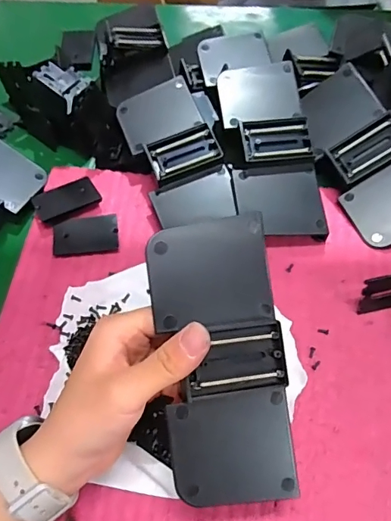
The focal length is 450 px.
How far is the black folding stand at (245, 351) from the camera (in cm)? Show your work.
Opposite edges: (204, 220), (240, 505)
True span ≈ 16.3 cm
Span in pixels = √((240 − 204)² + (505 − 220)²) = 287 px
Depth = focal length × true span / span in pixels = 450 × 16.3 / 287 = 25.6 cm
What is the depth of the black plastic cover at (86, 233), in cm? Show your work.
Opposite edges: (52, 239), (118, 233)
True span ≈ 5.6 cm
Span in pixels = √((118 − 52)² + (239 − 233)²) = 66 px
Depth = focal length × true span / span in pixels = 450 × 5.6 / 66 = 38.2 cm
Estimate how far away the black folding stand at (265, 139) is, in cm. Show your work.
Opposite edges: (253, 66), (286, 236)
True span ≈ 14.9 cm
Span in pixels = √((286 − 253)² + (236 − 66)²) = 173 px
Depth = focal length × true span / span in pixels = 450 × 14.9 / 173 = 38.8 cm
